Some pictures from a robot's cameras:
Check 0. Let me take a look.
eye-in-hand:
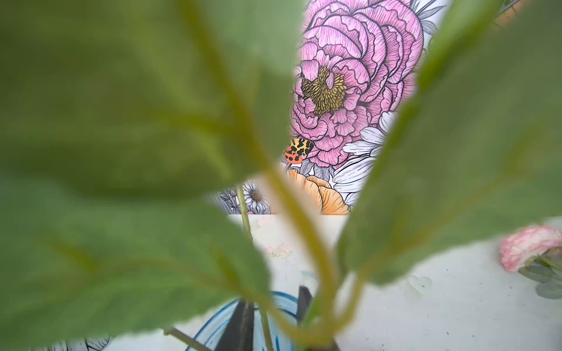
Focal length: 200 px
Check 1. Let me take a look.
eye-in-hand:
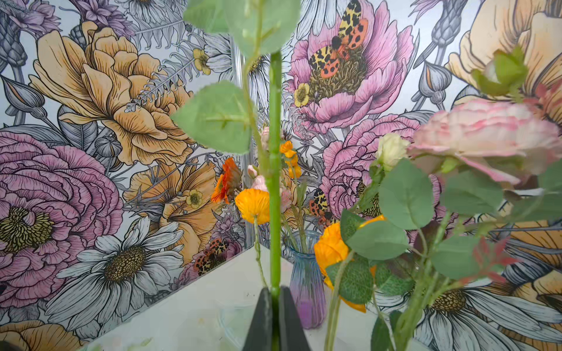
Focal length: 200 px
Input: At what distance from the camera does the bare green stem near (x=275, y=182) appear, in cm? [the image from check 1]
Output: 8.6
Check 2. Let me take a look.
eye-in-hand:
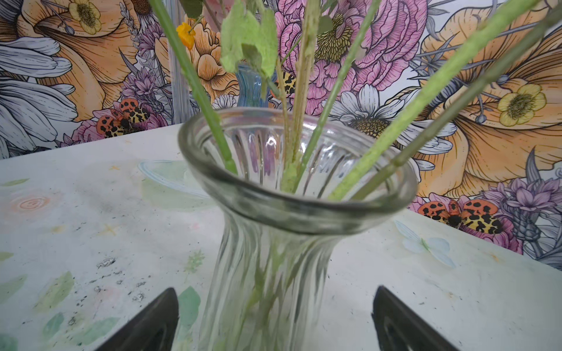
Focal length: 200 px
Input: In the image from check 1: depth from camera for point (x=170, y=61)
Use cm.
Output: 55.7
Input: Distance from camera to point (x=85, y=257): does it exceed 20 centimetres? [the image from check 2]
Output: yes
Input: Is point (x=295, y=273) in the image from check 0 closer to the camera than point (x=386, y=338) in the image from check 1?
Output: no
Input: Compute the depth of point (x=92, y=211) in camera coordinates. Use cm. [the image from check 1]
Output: 49.9
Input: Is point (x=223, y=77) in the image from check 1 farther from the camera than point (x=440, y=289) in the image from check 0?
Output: yes
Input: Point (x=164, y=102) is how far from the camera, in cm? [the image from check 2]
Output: 68.7
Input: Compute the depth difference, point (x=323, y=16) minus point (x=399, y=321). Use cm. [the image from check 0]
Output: 7.7
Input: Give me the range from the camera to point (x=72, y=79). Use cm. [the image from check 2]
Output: 47.2
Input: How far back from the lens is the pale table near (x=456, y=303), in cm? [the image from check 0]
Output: 28.9
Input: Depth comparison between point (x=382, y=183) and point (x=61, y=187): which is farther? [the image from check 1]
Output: point (x=61, y=187)
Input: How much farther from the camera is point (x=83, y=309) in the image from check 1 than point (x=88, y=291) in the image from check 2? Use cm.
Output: 30.0
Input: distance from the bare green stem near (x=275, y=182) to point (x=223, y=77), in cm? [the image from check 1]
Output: 70.7
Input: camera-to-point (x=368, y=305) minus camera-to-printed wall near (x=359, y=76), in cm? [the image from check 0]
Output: -6.5
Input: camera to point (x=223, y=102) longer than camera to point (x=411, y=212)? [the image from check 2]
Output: yes
